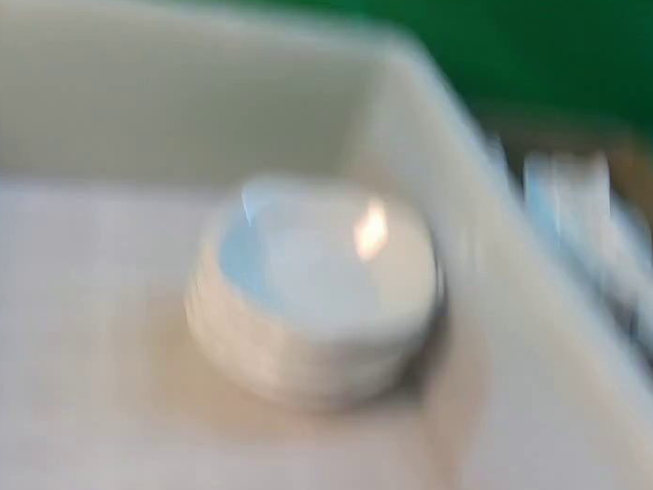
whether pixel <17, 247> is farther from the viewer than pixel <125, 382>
yep
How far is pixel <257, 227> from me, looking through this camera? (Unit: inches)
19.2 inches
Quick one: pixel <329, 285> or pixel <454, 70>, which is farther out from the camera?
pixel <454, 70>
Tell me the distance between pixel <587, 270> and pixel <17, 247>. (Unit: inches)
14.7 inches
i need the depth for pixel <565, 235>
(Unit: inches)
23.1 inches
